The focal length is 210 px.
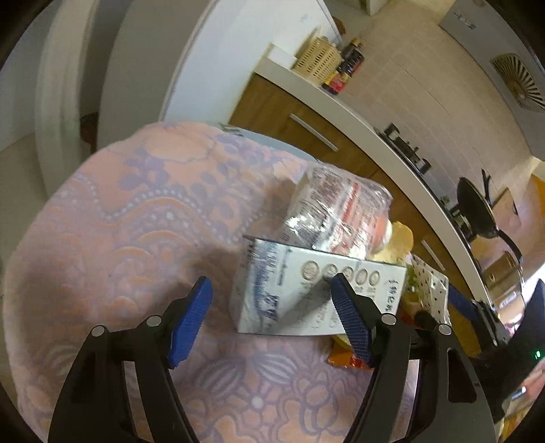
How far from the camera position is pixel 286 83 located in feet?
1.40

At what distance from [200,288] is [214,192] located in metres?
0.12

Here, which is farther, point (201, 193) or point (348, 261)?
point (201, 193)

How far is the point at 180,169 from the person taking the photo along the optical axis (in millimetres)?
187

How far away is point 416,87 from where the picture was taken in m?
0.65

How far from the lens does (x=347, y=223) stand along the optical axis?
0.577ft

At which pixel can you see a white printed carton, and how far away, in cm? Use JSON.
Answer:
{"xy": [307, 296], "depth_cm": 11.5}

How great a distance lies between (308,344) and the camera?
0.15 meters

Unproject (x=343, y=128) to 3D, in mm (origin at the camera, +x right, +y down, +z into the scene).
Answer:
(164, -224, 431)

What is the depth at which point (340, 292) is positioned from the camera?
105 mm

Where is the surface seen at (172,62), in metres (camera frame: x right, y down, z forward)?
(-0.176, -0.286, 0.251)

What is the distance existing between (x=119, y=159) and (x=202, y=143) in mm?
102

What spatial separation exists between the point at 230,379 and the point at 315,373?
72 mm

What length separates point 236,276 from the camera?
12.1 centimetres

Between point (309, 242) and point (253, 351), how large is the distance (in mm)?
90

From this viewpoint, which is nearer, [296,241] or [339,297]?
[339,297]

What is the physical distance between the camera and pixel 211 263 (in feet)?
0.50

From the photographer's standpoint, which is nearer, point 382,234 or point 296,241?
point 296,241

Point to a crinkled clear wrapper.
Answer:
(337, 207)
